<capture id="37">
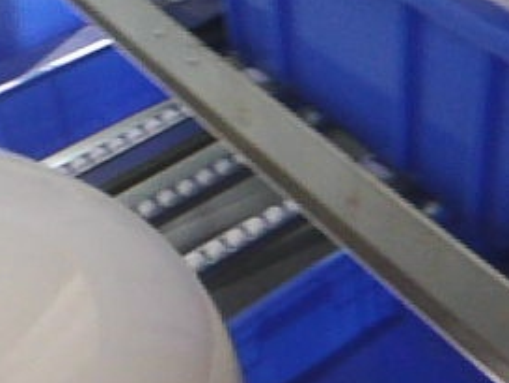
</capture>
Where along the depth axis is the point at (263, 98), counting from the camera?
Roughly 68.0 centimeters.

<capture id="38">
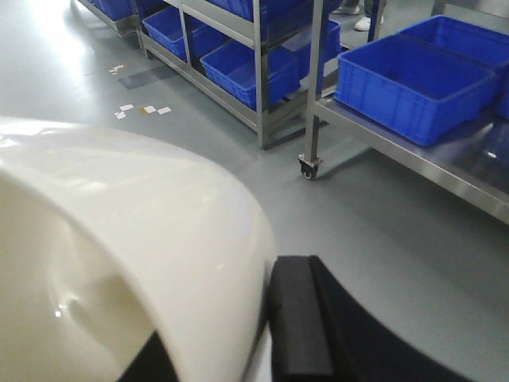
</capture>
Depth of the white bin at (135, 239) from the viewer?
Roughly 8.4 centimeters.

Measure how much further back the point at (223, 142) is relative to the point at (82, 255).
Roughly 167.8 centimeters.

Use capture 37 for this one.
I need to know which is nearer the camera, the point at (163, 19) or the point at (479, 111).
The point at (479, 111).

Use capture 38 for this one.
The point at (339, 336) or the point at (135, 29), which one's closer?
The point at (339, 336).

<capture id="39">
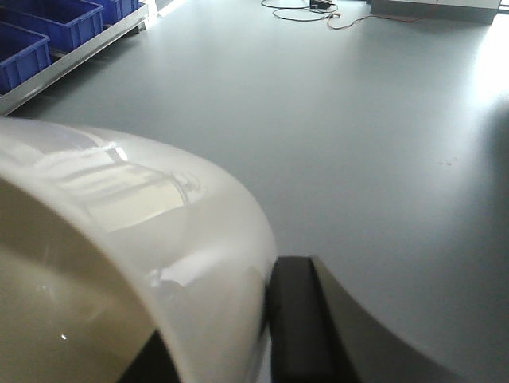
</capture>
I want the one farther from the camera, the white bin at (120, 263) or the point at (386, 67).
The point at (386, 67).

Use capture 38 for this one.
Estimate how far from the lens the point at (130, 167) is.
Roughly 10.4 centimeters.

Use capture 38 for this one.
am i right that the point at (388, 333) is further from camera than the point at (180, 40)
No.

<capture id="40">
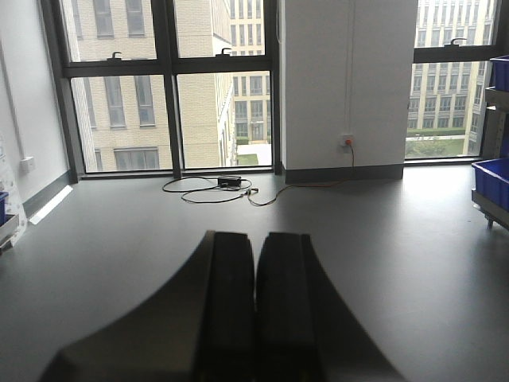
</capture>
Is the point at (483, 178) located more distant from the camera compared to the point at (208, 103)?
No.

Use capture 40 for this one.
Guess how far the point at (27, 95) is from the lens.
Roughly 240.6 centimeters.

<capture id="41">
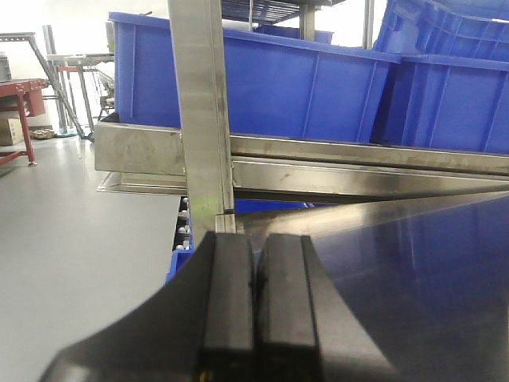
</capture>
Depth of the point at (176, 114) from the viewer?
Roughly 59.8 centimeters.

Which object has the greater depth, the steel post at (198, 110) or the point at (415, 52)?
The point at (415, 52).

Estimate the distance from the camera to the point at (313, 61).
Roughly 60.3 centimeters.

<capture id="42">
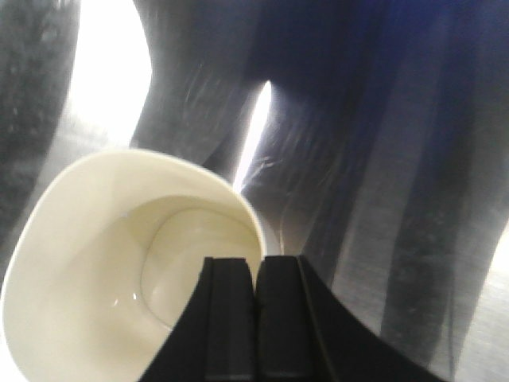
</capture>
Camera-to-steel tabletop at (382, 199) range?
Roughly 27.9 centimeters.

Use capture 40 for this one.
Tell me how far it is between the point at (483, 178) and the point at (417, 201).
Roughly 51.1 centimeters.

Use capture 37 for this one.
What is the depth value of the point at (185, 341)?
Roughly 10.8 centimeters.

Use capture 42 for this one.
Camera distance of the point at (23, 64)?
Roughly 36.4 centimeters.

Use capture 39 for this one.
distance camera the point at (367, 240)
Roughly 138.0 centimeters.

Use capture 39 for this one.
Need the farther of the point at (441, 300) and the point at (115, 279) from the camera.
The point at (441, 300).

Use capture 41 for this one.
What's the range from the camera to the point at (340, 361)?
Roughly 6.7 centimeters.

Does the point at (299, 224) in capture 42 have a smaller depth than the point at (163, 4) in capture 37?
Yes.

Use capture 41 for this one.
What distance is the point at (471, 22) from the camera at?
Roughly 57.4 centimeters.

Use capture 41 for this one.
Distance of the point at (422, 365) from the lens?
Roughly 28.1 centimeters.

